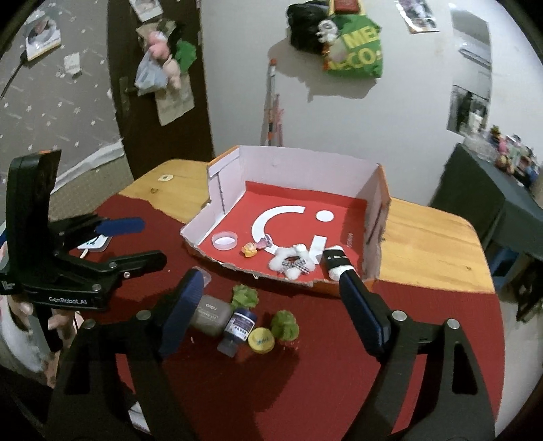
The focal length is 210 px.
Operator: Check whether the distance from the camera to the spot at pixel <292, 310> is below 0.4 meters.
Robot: Yes
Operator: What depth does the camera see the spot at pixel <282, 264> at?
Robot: Around 0.266 meters
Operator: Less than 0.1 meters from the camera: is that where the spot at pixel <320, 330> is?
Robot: No
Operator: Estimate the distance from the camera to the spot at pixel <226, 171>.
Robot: Around 0.361 meters
